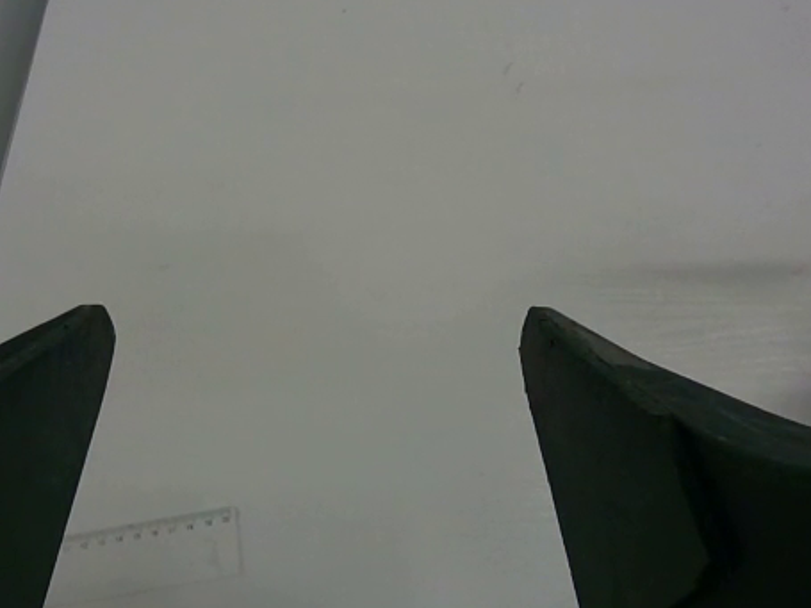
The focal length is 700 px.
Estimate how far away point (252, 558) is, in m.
0.35
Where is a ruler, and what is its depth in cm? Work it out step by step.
Location: (195, 546)
Edge pixels: (135, 523), (148, 589)
Span in pixels = √((148 - 135)² + (589 - 523)²) = 67 px
Real span ≈ 3.4 cm
Depth = focal length · real span / span in pixels = 700 · 3.4 / 67 = 35.5 cm
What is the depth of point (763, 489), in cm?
6.4
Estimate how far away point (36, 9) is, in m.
0.68
